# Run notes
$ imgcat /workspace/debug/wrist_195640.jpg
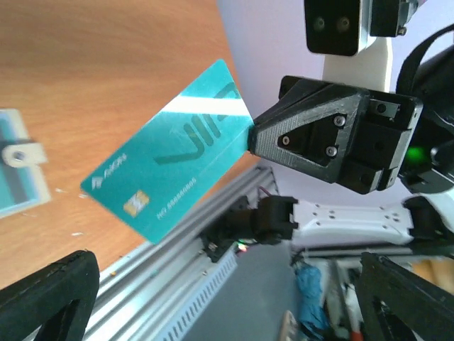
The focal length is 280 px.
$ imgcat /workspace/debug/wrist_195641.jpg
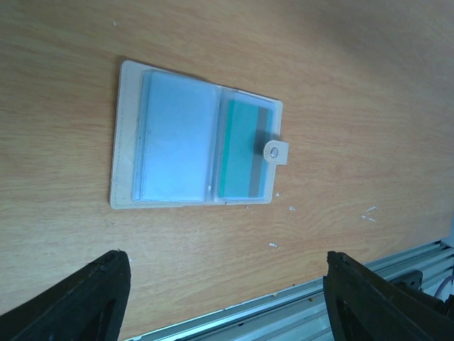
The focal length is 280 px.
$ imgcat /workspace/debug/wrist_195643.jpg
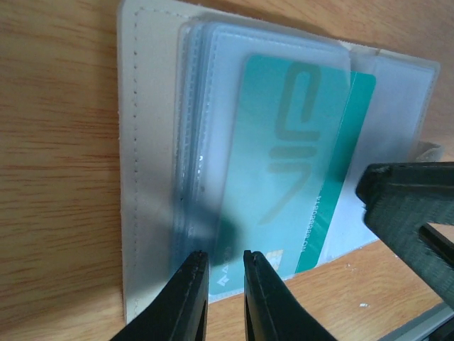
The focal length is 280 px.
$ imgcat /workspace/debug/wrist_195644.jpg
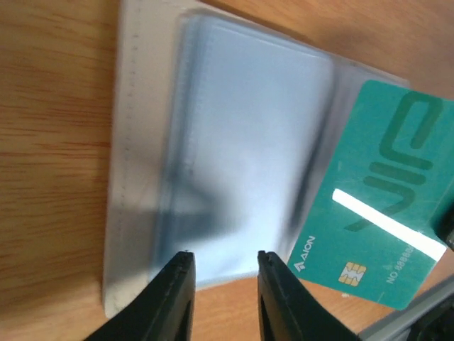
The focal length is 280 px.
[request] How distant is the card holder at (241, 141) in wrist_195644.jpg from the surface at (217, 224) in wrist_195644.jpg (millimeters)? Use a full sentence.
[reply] A string stretched from the surface at (217, 224) in wrist_195644.jpg to the card holder at (241, 141) in wrist_195644.jpg would measure 32 mm.
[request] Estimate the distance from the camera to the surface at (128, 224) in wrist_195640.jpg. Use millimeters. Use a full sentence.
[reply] The camera depth at the surface at (128, 224) in wrist_195640.jpg is 126 mm.
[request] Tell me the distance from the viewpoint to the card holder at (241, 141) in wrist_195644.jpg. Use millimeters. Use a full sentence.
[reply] The camera is separated from the card holder at (241, 141) in wrist_195644.jpg by 97 mm.
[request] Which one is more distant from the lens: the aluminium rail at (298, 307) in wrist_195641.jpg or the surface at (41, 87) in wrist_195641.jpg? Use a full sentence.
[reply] Comparing the surface at (41, 87) in wrist_195641.jpg and the aluminium rail at (298, 307) in wrist_195641.jpg, the more distant object is the aluminium rail at (298, 307) in wrist_195641.jpg.
